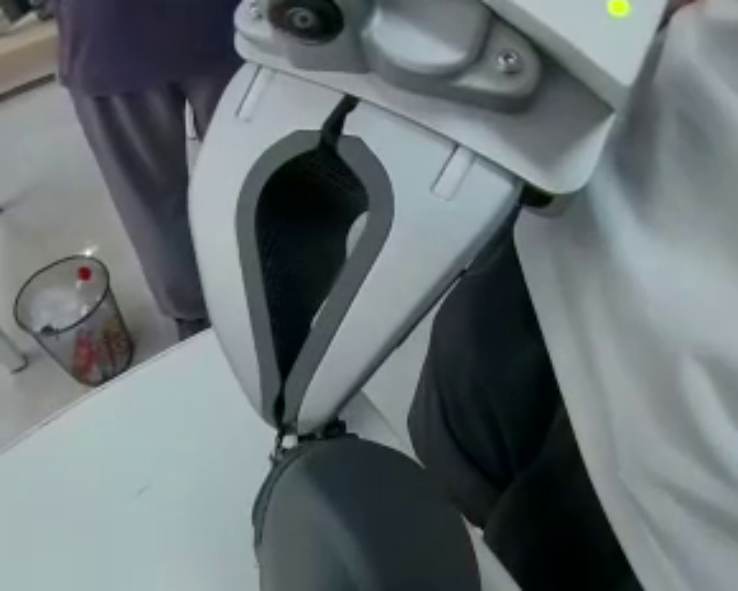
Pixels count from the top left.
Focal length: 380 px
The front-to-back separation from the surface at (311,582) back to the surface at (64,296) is 76.5 cm.
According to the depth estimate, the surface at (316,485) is 10.0 cm from the camera.
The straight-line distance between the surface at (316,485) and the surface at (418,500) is 3.0 cm.
